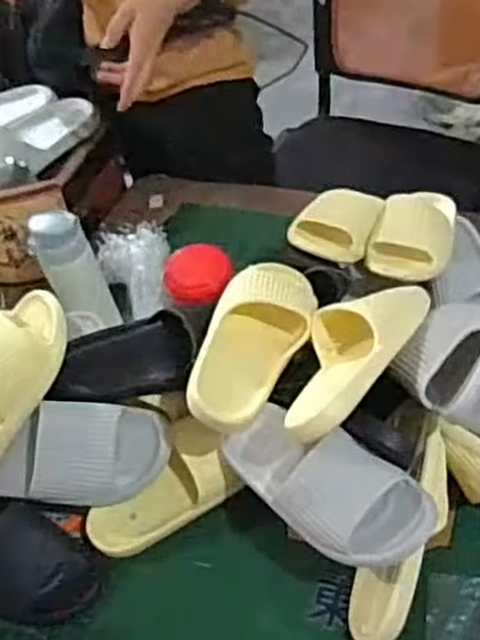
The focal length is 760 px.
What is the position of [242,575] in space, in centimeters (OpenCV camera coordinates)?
(0.3, 28.3, 81.6)

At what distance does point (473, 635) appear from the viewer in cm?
71.1

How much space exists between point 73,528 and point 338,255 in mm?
451

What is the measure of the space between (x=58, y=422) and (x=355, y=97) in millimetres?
1687

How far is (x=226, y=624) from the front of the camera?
2.567 ft

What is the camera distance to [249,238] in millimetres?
1133

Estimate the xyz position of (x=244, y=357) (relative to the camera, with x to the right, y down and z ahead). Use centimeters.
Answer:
(0.6, 4.1, 79.3)

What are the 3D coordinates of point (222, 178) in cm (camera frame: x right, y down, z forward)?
(-2.5, -23.9, 137.1)

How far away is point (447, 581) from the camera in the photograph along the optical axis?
2.525 ft

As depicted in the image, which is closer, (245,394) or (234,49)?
(245,394)

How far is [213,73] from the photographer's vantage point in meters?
1.183

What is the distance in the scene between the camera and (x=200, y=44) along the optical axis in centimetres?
114.3

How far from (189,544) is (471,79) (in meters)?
1.633

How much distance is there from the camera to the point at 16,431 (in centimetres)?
83.7

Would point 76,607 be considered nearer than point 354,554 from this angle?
No

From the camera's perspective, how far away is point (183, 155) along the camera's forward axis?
4.422 feet

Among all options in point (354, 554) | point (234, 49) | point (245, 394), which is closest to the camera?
point (354, 554)

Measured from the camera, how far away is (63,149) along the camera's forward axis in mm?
1190

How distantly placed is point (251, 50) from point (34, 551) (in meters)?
2.015

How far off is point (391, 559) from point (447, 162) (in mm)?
1111

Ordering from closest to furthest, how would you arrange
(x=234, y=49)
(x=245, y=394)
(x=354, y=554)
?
1. (x=354, y=554)
2. (x=245, y=394)
3. (x=234, y=49)

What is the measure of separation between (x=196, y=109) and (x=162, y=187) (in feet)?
0.455
